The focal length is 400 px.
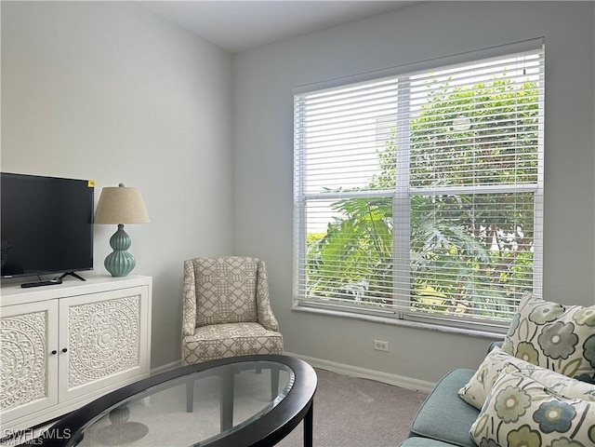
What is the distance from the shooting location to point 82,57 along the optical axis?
8.67ft

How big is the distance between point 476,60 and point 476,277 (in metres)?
1.44

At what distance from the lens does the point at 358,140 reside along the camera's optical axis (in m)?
3.18

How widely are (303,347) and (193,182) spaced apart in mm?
1680

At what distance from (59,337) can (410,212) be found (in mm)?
2347

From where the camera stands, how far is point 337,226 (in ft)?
10.8

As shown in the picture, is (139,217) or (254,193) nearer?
(139,217)

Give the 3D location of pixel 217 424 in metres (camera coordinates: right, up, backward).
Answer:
(-0.30, -0.74, -1.48)

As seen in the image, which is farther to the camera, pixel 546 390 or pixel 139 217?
pixel 139 217

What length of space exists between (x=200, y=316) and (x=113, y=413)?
5.02 feet

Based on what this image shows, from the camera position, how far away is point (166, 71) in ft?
10.5

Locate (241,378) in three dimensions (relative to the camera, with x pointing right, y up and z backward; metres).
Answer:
(-0.26, -0.72, -1.89)

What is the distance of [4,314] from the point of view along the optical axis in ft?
6.34

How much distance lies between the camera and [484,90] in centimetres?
268

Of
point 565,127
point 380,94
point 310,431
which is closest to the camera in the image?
point 310,431

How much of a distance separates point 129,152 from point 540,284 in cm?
290

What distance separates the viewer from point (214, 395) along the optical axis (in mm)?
1746

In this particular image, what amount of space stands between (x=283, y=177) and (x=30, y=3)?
6.75 ft

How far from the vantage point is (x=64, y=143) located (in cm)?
254

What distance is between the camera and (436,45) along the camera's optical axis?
283 cm

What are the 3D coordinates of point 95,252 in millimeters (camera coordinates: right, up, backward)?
(-1358, -197, -2709)

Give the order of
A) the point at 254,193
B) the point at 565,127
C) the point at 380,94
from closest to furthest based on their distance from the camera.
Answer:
the point at 565,127, the point at 380,94, the point at 254,193

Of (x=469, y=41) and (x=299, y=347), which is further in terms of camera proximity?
(x=299, y=347)
